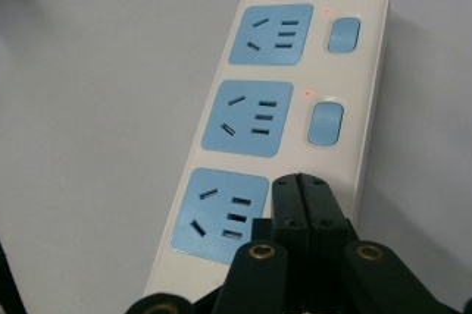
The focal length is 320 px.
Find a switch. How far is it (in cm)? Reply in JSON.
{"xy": [324, 132], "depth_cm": 11.9}
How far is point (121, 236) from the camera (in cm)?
16.7
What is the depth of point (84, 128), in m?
0.20
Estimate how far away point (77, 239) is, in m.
0.17
